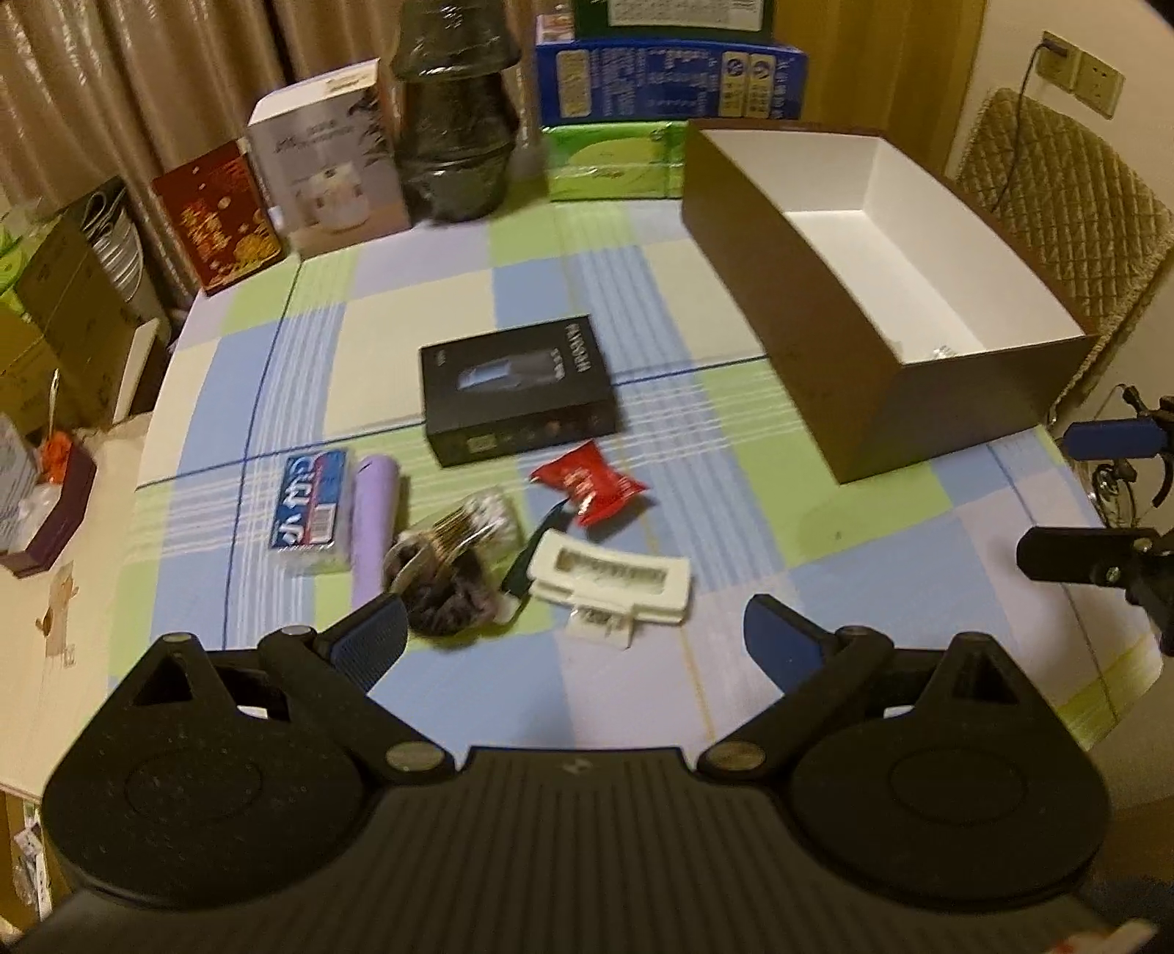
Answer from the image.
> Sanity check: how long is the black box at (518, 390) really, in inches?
about 4.9 in
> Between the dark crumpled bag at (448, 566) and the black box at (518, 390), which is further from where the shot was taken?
the black box
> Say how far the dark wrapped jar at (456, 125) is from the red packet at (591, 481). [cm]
about 38.5 cm
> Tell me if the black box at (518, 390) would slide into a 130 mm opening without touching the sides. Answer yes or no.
yes
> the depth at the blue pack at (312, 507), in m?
about 0.324 m
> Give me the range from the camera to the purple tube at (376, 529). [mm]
about 320 mm
